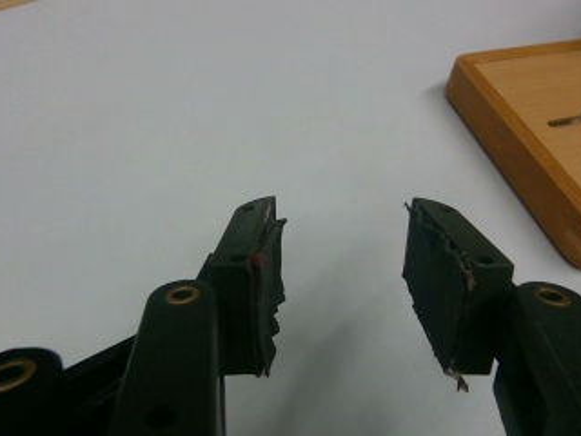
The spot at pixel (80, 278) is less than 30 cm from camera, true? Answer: yes
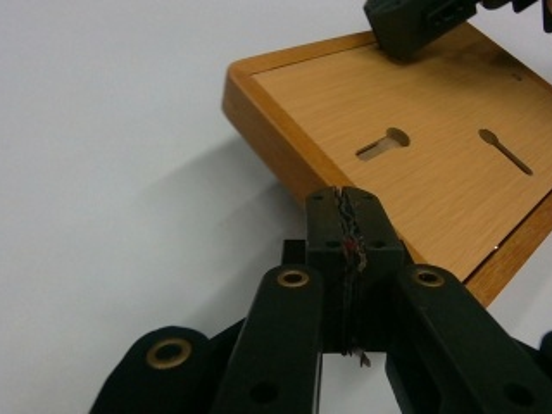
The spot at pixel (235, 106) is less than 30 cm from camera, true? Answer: yes
